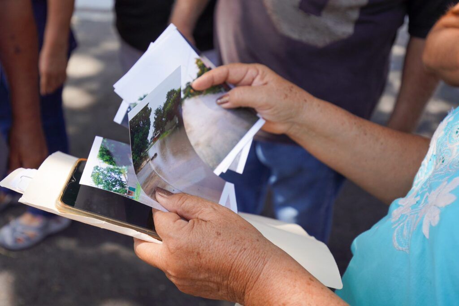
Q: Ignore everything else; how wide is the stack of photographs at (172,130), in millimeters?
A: Close to 143 mm.
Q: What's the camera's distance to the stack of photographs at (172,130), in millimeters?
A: Roughly 629 mm from the viewpoint.
